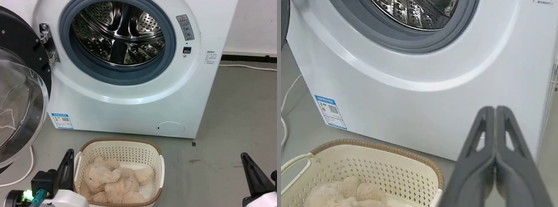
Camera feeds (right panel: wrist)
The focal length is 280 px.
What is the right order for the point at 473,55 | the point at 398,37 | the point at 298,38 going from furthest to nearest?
the point at 298,38, the point at 398,37, the point at 473,55

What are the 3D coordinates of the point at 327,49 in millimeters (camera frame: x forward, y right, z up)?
(667, -195, 119)

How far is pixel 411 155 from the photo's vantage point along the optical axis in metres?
0.57

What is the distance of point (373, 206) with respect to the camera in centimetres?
55.8

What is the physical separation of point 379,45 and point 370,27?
0.04 m

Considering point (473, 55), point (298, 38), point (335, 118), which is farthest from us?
point (335, 118)

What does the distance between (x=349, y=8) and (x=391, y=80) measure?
0.16m

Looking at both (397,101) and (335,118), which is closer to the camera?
(397,101)

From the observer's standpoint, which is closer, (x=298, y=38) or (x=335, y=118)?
(x=298, y=38)

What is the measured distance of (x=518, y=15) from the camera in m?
0.39

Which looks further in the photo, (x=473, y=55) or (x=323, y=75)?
(x=323, y=75)

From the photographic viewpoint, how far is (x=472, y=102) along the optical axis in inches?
21.41

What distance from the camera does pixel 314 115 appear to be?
982 mm

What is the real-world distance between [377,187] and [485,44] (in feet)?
1.26

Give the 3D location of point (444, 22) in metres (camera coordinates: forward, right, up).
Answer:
(0.519, 0.047, 0.151)

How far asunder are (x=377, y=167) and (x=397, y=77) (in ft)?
0.66

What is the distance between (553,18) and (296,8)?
524 millimetres

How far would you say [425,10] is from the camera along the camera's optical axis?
22.11 inches

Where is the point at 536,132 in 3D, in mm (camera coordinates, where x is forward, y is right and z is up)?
(505, 223, -56)

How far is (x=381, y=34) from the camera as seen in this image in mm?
596

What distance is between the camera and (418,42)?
55.1 centimetres

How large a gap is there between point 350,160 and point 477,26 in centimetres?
40.3

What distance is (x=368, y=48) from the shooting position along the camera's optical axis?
0.63 meters
